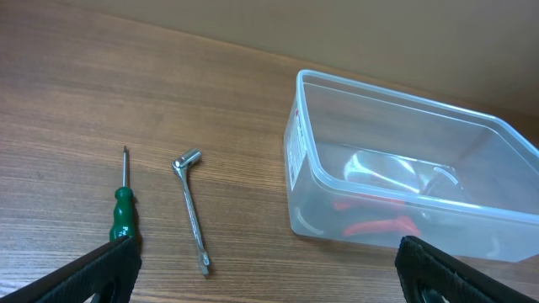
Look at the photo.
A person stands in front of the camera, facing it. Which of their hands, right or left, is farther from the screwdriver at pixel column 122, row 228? left
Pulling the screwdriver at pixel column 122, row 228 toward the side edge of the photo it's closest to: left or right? left
